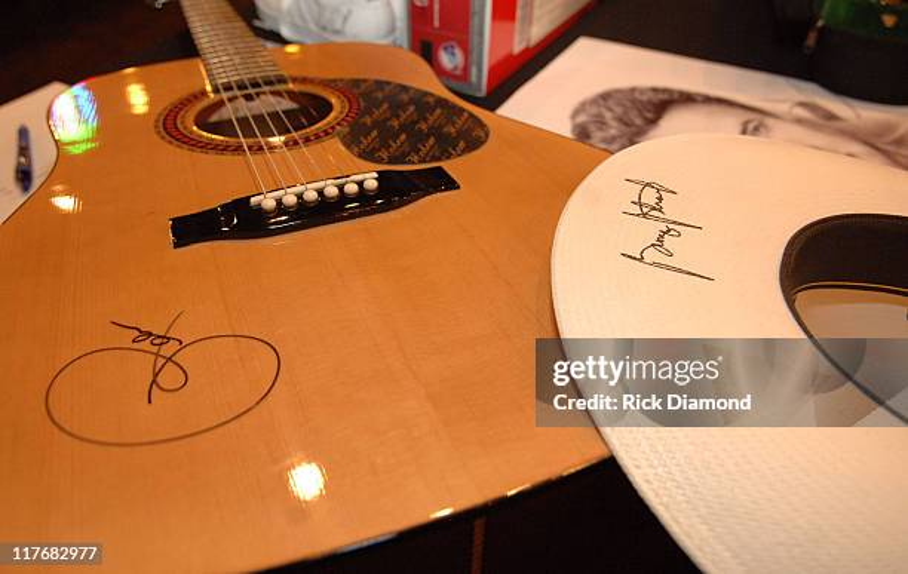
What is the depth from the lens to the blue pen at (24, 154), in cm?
62.5
